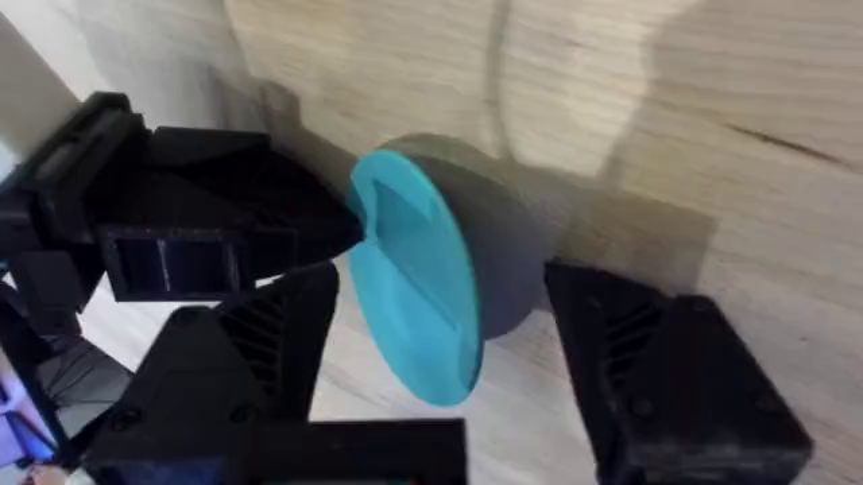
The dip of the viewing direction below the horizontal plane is 46°.
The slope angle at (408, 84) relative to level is 0°.
